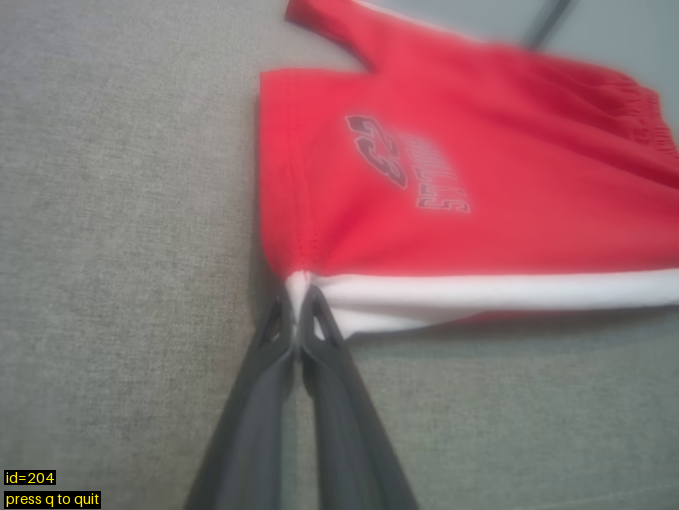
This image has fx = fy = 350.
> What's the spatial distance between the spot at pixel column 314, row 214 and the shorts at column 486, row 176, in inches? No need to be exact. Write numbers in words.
Four inches
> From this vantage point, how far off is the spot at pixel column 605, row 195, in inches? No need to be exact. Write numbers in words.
Eight inches
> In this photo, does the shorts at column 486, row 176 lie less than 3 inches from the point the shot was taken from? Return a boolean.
False
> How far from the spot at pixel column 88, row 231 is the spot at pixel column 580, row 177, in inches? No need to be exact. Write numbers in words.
Ten inches
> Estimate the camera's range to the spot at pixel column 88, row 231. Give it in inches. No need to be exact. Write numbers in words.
Four inches
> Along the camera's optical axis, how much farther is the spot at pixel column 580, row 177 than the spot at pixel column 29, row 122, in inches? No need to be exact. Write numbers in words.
Three inches
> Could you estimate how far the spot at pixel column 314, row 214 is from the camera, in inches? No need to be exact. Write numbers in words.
Five inches
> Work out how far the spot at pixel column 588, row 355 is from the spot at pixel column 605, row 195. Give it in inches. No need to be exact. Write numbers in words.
Four inches
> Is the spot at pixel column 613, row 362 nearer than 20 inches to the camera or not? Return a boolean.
True
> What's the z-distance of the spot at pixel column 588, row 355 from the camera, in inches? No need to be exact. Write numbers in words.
Seven inches
